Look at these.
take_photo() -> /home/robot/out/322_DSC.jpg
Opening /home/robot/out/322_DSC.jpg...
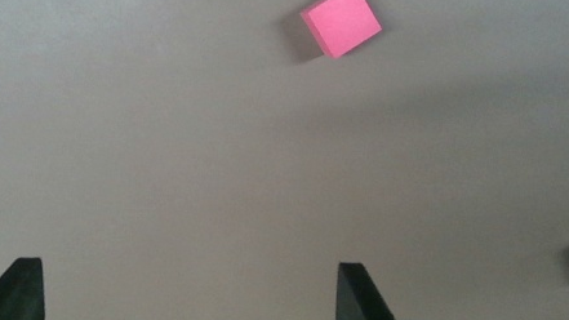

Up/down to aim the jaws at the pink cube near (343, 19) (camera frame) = Up.
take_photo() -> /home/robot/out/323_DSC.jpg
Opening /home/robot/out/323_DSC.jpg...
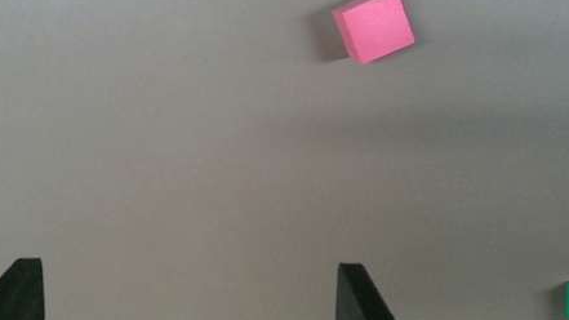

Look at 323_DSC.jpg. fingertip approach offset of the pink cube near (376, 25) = 36.2 centimetres.
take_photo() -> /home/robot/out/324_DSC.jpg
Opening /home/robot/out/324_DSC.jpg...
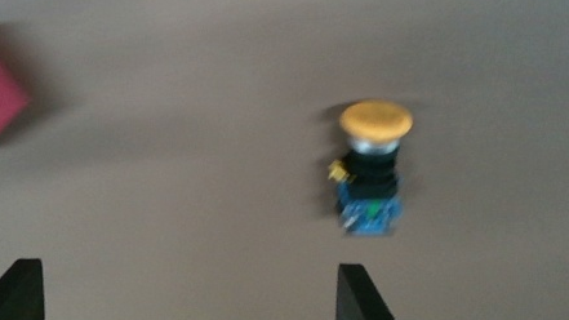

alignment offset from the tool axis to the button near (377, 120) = Right by 9.9 centimetres, up by 4.1 centimetres.
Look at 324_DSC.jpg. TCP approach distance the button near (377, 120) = 12.6 centimetres.
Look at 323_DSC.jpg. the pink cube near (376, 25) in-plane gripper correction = Right by 16.8 centimetres, up by 11.1 centimetres.
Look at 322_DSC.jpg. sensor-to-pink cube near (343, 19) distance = 53.5 centimetres.
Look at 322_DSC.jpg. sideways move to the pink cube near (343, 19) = Right by 14.0 centimetres.
